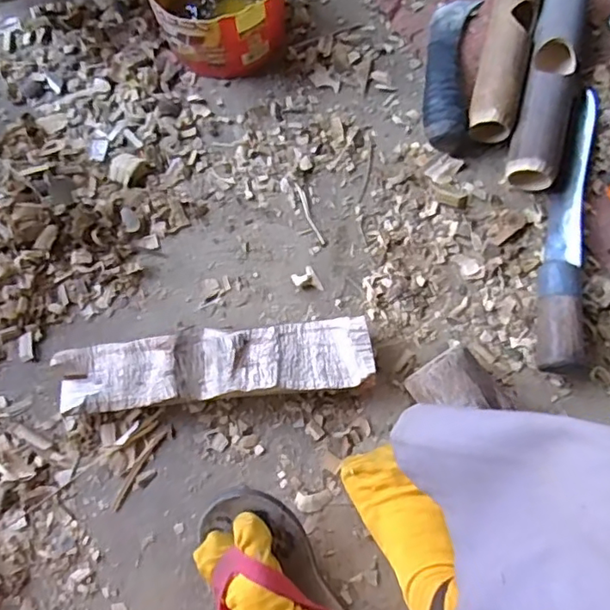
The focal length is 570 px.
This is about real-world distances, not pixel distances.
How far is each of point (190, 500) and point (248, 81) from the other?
472mm

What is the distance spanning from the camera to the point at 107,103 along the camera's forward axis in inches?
25.69

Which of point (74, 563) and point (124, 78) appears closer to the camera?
point (74, 563)

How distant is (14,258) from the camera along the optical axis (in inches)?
23.70

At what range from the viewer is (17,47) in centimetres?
67.5

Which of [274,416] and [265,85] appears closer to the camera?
[274,416]

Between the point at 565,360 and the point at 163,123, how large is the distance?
49.2 cm

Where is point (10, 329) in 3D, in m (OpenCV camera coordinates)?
(-0.309, 0.026, 0.593)

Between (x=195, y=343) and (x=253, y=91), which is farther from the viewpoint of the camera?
(x=253, y=91)

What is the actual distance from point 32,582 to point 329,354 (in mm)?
361

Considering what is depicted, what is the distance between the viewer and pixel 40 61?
2.198 feet

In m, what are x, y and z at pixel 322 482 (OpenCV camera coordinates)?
(0.017, 0.176, 0.570)

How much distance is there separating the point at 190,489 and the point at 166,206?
30.2 cm

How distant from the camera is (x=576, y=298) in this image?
0.561m

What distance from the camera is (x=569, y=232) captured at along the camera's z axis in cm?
59.8

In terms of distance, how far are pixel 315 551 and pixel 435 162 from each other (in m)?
0.429

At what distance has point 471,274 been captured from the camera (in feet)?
1.994

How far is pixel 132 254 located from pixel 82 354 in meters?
0.126

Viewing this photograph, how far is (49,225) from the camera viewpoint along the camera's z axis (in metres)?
0.619

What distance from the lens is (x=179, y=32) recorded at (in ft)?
1.961

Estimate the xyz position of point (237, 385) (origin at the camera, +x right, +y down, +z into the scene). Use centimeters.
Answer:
(-6.4, 7.7, 54.2)
